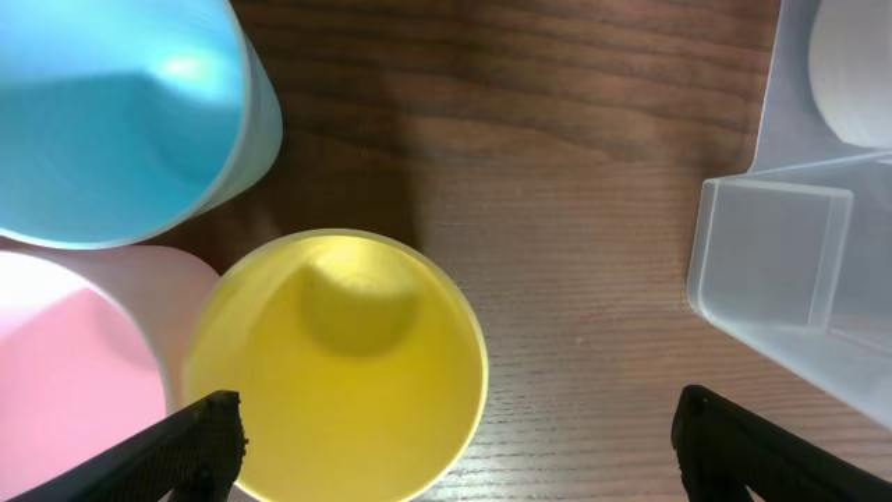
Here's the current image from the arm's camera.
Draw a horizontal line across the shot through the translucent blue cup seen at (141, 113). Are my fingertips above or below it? Below
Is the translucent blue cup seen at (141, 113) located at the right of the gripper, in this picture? Nope
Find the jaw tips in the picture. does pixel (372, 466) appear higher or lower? Lower
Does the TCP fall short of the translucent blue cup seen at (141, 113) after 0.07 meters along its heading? Yep
